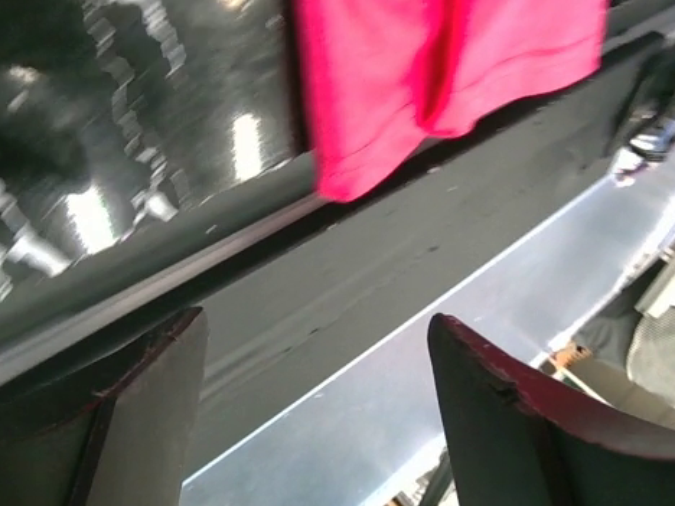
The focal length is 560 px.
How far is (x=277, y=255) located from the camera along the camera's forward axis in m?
0.221

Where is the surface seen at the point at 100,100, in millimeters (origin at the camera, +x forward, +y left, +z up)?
(132, 57, 37)

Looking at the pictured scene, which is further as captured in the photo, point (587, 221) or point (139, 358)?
point (587, 221)

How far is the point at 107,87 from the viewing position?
13.2 centimetres

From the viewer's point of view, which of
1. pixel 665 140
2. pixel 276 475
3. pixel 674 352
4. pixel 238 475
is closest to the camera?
pixel 238 475

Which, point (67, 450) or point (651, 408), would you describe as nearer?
point (67, 450)

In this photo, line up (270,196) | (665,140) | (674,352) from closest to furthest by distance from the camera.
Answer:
(270,196)
(665,140)
(674,352)

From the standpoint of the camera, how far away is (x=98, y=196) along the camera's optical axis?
0.487 ft

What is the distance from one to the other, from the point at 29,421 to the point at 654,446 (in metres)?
0.074

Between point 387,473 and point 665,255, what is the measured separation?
98.5 centimetres

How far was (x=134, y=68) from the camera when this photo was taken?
133 millimetres

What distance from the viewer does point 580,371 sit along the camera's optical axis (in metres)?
1.454

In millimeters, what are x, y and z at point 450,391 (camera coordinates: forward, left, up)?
(127, -25, -31)

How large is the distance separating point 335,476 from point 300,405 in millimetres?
174

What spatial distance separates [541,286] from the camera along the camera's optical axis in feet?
1.772

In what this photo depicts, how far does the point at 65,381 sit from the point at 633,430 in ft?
0.275

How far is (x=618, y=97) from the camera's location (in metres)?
0.367

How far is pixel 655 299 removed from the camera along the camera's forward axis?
4.415ft

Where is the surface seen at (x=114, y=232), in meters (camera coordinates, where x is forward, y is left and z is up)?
(0.159, 0.064, 0.006)

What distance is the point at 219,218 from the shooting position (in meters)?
0.188

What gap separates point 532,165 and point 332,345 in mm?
161

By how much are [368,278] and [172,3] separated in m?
0.175

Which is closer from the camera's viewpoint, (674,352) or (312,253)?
(312,253)
